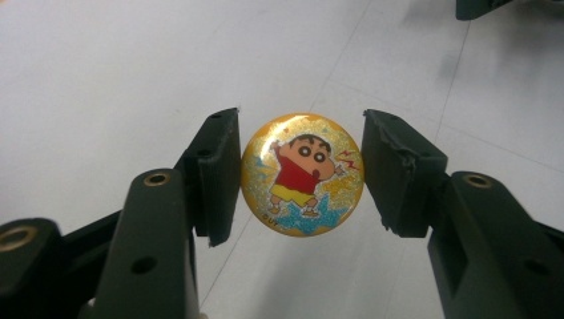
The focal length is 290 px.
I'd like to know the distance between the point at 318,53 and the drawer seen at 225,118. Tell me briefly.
The camera can't see the drawer from here.
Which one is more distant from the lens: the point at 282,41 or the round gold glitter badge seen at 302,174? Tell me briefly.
The point at 282,41 is further away.
